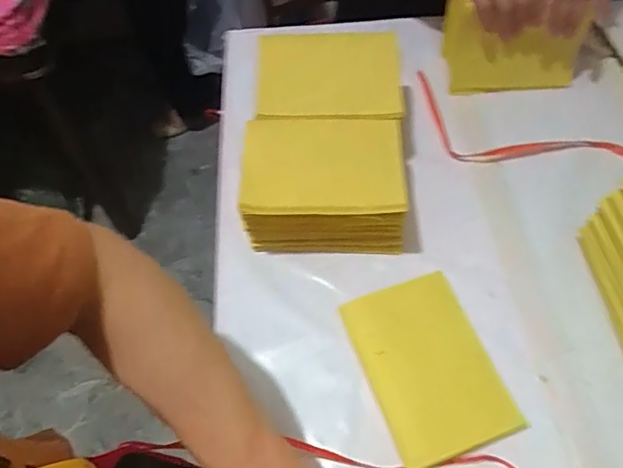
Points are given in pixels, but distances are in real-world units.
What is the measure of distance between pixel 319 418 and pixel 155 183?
1744 mm

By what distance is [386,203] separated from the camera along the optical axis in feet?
1.552

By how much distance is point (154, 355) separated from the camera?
298 millimetres

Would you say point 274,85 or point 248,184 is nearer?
point 248,184

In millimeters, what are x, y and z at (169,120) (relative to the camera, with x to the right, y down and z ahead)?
(-537, -431, 1904)

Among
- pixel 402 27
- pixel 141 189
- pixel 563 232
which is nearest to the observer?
pixel 563 232

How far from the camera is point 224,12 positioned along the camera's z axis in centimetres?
154.2

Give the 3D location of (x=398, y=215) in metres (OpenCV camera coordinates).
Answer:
(0.084, -0.017, 0.480)

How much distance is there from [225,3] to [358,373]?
1.368m

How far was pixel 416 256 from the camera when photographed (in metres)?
0.540

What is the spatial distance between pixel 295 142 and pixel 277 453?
1.043ft

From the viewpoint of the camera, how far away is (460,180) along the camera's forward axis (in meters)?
0.589

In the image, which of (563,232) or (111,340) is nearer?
(111,340)

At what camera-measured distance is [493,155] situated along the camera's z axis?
597 mm

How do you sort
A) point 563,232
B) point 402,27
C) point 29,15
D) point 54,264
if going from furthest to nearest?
point 29,15 > point 402,27 > point 563,232 > point 54,264

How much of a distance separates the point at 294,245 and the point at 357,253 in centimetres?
6.8

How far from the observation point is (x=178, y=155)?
1979 mm

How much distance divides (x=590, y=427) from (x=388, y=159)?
0.300m

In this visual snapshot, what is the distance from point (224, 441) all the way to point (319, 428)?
0.176 m

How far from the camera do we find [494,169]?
59.1cm

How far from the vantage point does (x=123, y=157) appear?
1980mm

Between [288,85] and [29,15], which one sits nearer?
[288,85]

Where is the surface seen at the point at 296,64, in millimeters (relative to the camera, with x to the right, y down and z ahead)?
(-17, -194, 576)
